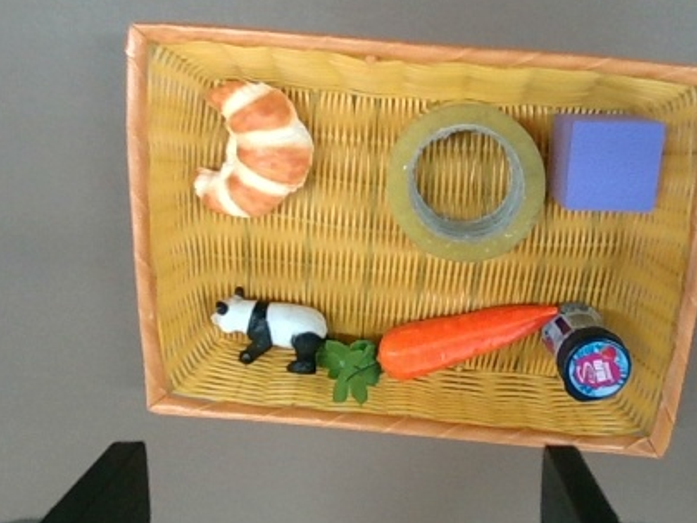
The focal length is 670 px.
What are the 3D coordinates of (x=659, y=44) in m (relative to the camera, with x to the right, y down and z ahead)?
(0.229, -0.160, 0.471)

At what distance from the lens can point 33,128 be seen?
53.2 cm

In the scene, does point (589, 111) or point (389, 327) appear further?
point (389, 327)

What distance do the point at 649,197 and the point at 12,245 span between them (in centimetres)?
49.4

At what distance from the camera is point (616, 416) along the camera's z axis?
0.509m

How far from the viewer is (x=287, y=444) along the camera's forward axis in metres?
0.593

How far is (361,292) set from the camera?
542 mm

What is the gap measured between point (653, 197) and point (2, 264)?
1.671 feet

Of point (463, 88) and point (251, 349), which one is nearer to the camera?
point (463, 88)

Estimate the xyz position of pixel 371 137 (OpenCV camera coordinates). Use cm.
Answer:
(1.8, -9.5, 50.6)

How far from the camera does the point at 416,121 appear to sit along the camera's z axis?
17.73 inches

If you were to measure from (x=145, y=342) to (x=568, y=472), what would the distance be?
42.0cm

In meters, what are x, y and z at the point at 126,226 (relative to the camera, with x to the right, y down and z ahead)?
(-0.178, -0.028, 0.548)

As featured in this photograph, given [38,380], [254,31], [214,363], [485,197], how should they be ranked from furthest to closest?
[38,380] → [214,363] → [485,197] → [254,31]

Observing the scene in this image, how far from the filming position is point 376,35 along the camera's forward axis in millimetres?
488

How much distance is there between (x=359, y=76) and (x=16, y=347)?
37.5 cm

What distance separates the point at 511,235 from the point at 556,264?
0.075 meters

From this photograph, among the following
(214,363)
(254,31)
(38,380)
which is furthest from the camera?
(38,380)

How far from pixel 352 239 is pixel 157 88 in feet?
0.594

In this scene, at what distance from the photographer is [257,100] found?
46.6 cm

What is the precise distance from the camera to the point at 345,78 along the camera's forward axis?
473 mm

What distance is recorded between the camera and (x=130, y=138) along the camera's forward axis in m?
0.460
